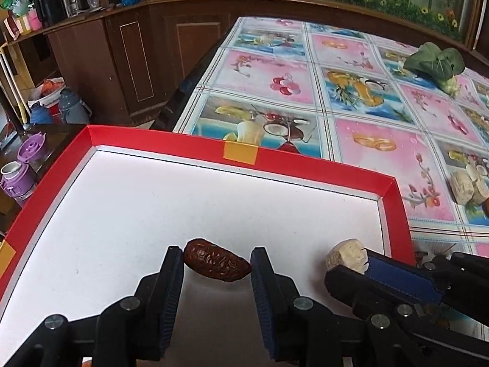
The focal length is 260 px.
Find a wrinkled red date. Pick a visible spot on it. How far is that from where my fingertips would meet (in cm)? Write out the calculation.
Where the fingertips would meet: at (216, 254), depth ≈ 13.1 cm
Wrinkled red date: at (215, 267), depth ≈ 11.4 cm
Forward = object depth − fingertip depth = 11.4 − 13.1 = -1.7 cm
Right of the fingertips ≈ -0.1 cm
Down from the fingertips ≈ 0.2 cm
Straight-line distance = √(forward² + right² + down²) = √((-1.7)² + (-0.1)² + 0.2²) = 1.7 cm
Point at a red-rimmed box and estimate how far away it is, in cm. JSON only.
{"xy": [241, 153], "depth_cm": 18.9}
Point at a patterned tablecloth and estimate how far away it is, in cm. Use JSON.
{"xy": [368, 112], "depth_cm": 27.3}
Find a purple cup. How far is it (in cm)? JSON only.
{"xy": [15, 180], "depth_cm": 32.9}
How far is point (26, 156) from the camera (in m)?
0.356
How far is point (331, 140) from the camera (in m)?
0.241
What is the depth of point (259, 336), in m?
0.124
